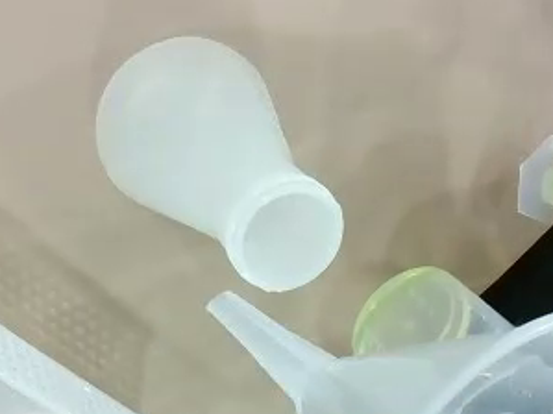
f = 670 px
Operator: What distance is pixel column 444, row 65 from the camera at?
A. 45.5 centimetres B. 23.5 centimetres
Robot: A.
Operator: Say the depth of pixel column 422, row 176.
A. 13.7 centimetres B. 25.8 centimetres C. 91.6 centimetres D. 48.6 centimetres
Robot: D.
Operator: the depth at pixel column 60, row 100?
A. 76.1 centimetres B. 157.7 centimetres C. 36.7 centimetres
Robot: C.
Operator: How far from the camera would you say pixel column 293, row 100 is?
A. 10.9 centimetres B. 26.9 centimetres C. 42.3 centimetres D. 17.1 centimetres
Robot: C.
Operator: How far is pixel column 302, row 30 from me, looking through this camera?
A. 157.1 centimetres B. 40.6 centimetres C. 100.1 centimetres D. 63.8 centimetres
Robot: B.
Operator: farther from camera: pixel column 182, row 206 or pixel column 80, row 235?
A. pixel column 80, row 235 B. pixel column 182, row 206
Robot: A.
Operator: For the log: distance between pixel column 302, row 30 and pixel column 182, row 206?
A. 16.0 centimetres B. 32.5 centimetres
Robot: A.
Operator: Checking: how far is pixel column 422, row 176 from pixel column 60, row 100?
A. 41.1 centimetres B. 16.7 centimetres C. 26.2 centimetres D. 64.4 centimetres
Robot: C.
